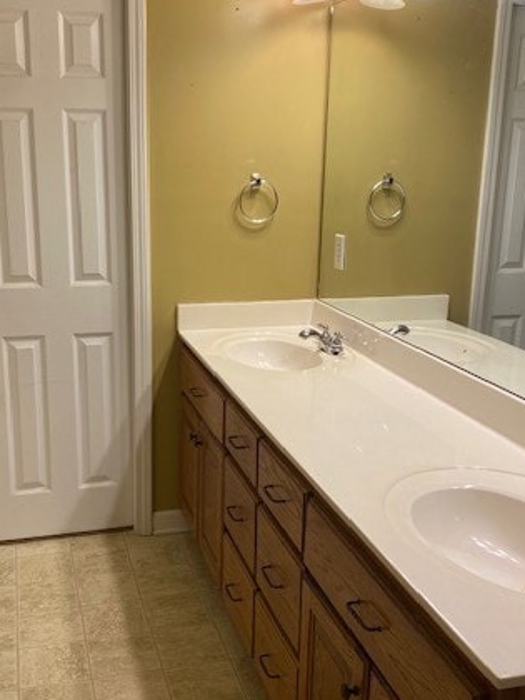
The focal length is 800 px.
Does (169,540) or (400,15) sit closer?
(400,15)

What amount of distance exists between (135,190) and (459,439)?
4.87ft

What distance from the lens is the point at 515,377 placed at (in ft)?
6.35

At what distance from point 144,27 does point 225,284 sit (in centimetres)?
93

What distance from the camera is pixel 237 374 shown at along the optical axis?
2396 millimetres

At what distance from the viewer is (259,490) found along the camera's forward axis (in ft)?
6.78

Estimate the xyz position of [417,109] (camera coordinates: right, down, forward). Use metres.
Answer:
(0.45, -0.70, 2.38)

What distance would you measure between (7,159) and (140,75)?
538 millimetres

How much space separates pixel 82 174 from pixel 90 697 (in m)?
1.70

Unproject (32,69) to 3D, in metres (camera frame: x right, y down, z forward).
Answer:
(-0.78, -0.95, 2.66)

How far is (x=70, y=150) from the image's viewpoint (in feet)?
9.09

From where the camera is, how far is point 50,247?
282 centimetres

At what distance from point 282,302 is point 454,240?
39.7 inches

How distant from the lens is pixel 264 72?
2864mm

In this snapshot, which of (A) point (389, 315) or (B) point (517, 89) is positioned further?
(A) point (389, 315)

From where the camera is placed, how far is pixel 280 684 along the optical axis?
1.91 metres

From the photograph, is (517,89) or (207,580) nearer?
(517,89)

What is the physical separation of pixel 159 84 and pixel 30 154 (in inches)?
19.9

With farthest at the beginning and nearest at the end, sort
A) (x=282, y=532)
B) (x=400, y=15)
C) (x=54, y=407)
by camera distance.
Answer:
1. (x=54, y=407)
2. (x=400, y=15)
3. (x=282, y=532)

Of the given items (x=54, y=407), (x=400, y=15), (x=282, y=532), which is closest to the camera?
(x=282, y=532)

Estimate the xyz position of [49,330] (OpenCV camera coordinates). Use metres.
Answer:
(-0.78, -0.07, 2.89)

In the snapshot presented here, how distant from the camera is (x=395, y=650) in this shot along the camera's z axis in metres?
1.31

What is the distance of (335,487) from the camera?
62.2 inches
